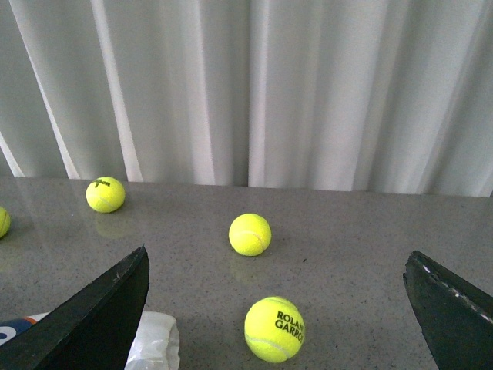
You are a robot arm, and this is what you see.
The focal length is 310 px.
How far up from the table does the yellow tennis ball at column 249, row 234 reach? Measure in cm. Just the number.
6.2
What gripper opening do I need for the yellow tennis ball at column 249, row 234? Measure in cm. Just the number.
6.5
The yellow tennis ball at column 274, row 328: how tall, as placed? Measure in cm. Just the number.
6.4
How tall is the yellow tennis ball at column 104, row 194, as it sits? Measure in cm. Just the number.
6.6
